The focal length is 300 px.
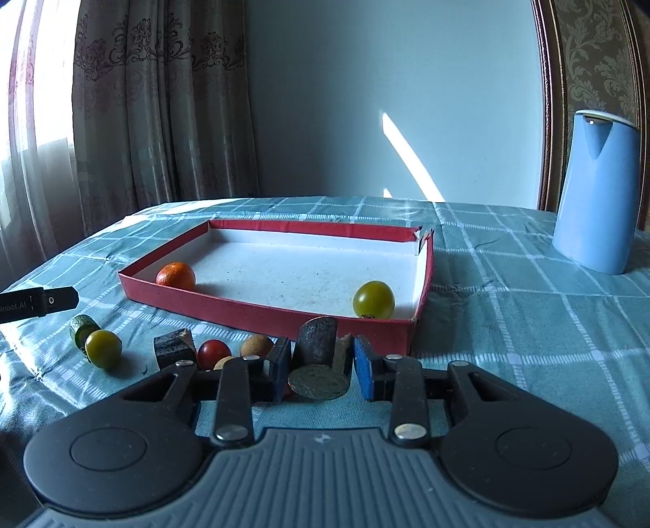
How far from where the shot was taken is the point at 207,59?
100.3 cm

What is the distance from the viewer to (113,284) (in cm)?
34.3

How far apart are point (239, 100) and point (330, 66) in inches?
18.14

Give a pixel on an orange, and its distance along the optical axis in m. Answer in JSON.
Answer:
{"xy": [176, 275], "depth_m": 0.288}

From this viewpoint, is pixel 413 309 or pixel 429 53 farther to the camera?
pixel 429 53

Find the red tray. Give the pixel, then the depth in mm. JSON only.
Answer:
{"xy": [260, 310], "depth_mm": 228}

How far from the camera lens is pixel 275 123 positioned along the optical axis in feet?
4.082

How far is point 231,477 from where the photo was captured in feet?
0.140

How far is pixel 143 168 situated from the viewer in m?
0.866

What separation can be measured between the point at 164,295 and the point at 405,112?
1033mm

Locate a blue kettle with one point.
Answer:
[597,190]

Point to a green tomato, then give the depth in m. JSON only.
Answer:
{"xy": [373, 299], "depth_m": 0.239}

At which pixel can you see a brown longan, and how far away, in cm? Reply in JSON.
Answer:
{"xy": [255, 345], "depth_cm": 20.4}

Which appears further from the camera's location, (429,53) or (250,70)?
(250,70)

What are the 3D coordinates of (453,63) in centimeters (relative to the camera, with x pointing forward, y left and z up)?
(79.9, -45.8, 71.7)

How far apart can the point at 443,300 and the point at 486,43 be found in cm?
100.9

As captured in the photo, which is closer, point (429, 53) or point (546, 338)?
point (546, 338)

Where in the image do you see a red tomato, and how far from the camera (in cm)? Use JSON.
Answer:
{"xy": [213, 352], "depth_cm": 20.0}

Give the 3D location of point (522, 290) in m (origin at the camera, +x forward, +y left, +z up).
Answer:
(0.278, -0.218, -0.021)

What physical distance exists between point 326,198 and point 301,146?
2.281 ft

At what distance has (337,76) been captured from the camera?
1.027 meters

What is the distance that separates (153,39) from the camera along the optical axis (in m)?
0.709

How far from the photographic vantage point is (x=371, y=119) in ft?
3.435
